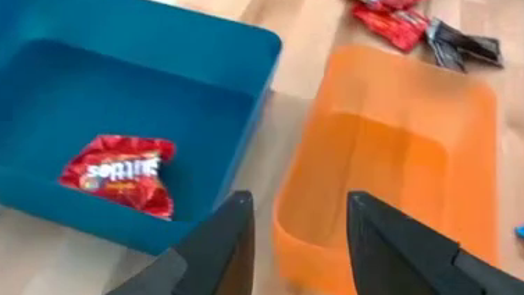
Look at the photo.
[request] To drag the orange bin located at (398,142) away from the centre of the photo, which way should it be pulled, left or right?
1: right
2: left
[reply] 1: right
[request] Once the photo is flipped top to bottom, which side of the frame holds the red candy pack located at (113,169), left or right?
1: left
2: right
[reply] 1: left
